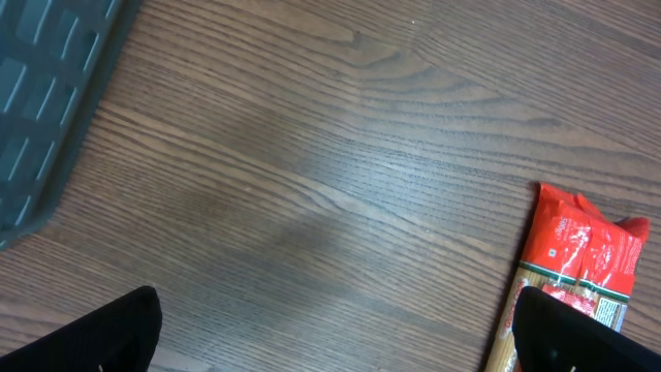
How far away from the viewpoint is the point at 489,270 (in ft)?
0.899

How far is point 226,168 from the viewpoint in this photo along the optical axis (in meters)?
0.259

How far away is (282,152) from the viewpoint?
26.2 centimetres

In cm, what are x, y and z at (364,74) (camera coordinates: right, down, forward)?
(2.6, -8.9, 26.7)

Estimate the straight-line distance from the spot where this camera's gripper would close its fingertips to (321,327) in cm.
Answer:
18.6

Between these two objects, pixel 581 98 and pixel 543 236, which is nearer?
pixel 543 236

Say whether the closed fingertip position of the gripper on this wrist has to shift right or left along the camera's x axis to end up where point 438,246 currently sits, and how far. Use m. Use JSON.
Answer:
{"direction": "right", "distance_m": 0.087}

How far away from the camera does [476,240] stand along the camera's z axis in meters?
0.273

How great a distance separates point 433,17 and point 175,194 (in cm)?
25.0

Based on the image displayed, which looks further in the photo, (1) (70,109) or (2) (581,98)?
(2) (581,98)

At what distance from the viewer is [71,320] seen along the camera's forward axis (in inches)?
9.90

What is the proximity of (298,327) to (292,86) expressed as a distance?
0.189m

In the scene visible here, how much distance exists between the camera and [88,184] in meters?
0.252

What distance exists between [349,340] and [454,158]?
0.169 m

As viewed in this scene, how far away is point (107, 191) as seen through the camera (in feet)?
0.830

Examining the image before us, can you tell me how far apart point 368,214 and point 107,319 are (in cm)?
21.0

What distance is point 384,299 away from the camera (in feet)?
0.878

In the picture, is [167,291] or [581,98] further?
[581,98]

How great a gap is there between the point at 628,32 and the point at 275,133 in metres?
0.312

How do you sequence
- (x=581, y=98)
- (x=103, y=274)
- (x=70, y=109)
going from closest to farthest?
(x=70, y=109), (x=103, y=274), (x=581, y=98)

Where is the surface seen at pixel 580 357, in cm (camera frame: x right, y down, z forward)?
(5.1, 3.5, 6.7)

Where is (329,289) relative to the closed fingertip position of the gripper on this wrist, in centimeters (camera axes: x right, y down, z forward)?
(0.0, 4.7, 16.9)

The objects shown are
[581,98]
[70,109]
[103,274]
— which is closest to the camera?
[70,109]

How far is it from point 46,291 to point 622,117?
484 mm

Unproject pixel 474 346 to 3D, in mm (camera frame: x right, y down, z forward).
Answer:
(117, 131, 273)

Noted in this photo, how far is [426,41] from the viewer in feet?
0.889

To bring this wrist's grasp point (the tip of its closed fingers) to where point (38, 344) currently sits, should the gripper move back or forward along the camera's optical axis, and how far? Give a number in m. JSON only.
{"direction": "back", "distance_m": 0.033}
